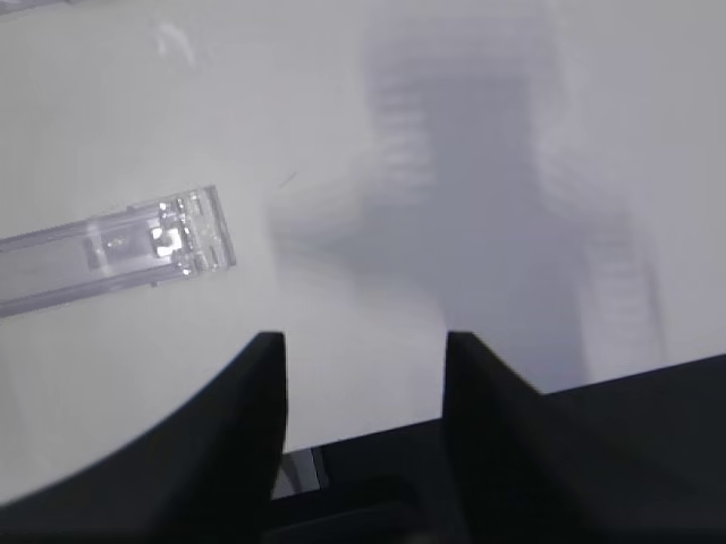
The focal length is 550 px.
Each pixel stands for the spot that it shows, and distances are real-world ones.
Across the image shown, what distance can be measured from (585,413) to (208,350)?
19.0 centimetres

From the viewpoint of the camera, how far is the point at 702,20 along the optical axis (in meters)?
0.257

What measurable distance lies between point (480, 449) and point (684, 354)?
236 millimetres

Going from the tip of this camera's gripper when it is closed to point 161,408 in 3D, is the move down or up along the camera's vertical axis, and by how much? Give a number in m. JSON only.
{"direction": "down", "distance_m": 0.039}

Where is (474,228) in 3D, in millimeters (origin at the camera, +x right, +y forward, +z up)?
(51, 262, 13)

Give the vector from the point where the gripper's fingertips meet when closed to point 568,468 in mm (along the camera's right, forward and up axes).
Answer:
(25, -51, 7)

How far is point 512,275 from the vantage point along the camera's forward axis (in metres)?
0.267

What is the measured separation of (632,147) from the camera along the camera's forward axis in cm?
26.3

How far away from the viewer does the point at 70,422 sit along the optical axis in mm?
256

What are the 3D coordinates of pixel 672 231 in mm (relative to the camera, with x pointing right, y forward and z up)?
(149, 272, 11)

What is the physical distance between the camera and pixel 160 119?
240 mm

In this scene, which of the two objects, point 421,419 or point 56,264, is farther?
point 421,419

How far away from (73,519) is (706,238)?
11.65 inches

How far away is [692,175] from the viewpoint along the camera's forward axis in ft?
0.880

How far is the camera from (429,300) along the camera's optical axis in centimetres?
26.5

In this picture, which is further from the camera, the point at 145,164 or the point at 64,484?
the point at 145,164

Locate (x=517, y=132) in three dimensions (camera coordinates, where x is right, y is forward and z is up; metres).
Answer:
(0.070, 0.256, 0.057)

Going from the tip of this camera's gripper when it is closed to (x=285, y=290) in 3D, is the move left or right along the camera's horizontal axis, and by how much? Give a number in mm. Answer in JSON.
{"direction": "left", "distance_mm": 38}

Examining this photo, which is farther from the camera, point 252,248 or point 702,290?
point 702,290

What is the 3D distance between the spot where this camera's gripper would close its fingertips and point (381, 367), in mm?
150

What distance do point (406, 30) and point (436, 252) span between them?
0.100 meters

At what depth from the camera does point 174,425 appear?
80 mm

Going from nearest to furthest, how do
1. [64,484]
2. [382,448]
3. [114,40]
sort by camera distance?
1. [64,484]
2. [114,40]
3. [382,448]

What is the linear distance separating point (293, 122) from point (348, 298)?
0.276 ft

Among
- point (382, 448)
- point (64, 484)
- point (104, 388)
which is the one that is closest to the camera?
point (64, 484)

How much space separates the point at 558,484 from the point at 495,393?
2.6 centimetres

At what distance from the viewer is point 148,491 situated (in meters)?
0.062
